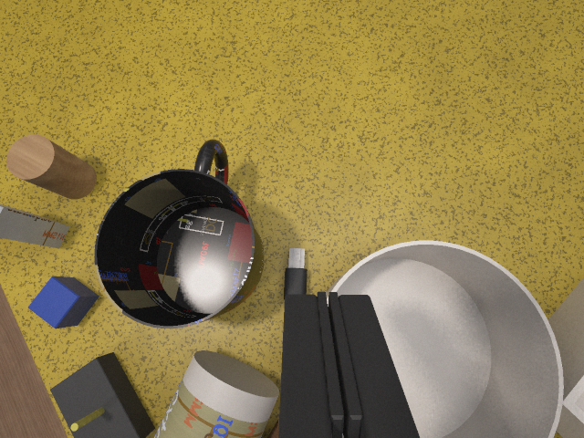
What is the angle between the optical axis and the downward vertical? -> 12°
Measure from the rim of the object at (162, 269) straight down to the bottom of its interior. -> 0.078 meters
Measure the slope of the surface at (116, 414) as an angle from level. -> 0°
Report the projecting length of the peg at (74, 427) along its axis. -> 0.028 meters
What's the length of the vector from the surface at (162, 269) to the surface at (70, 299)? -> 0.063 meters
